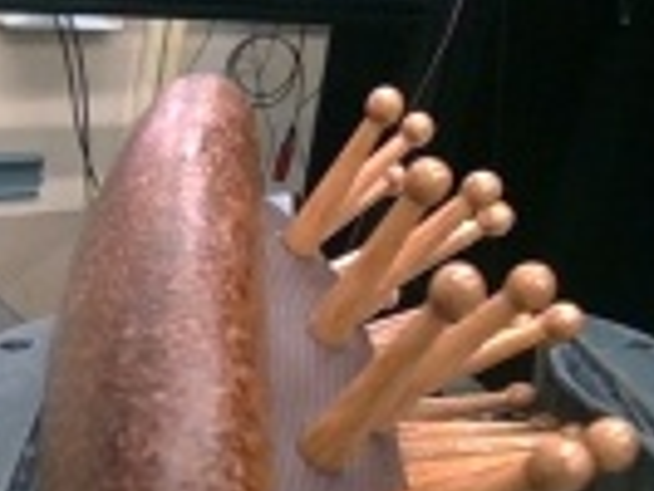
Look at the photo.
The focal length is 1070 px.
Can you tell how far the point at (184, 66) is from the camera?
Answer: 5.0 ft
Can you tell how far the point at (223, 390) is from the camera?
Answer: 0.2 ft
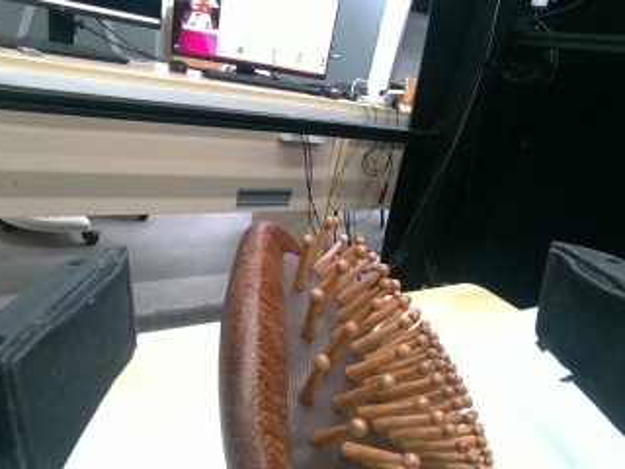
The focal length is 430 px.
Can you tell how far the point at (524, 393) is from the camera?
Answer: 1.3 ft
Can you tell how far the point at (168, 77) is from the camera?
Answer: 4.0 ft
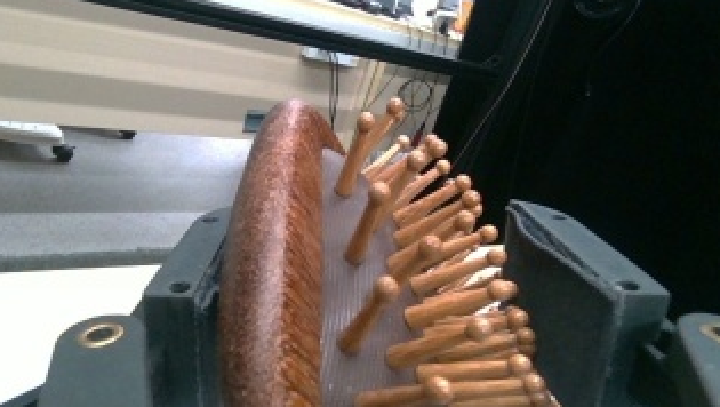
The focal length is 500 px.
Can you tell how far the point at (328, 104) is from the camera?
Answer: 4.9 ft
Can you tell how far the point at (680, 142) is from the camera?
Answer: 3.9 ft
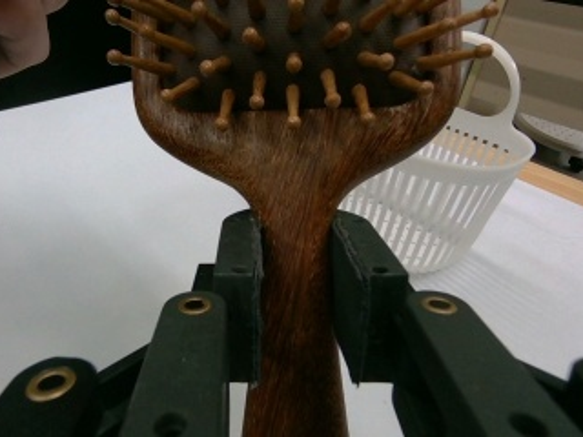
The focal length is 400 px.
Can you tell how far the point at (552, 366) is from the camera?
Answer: 0.8 ft
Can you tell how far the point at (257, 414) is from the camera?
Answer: 0.3 ft
